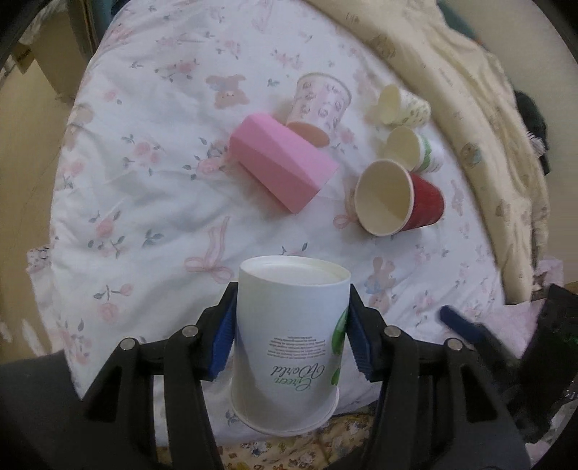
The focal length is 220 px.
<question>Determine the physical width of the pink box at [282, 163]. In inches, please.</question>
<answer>Close to 2.3 inches.</answer>
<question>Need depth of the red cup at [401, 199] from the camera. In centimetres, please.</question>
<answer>The camera is 21.2 centimetres from the red cup at [401, 199].</answer>
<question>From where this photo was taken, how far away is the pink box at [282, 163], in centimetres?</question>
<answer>18.3 centimetres.</answer>
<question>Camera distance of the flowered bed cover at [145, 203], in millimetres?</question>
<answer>Maybe 181 millimetres.</answer>
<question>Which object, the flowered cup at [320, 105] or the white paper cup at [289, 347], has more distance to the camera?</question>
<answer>The flowered cup is further away.</answer>
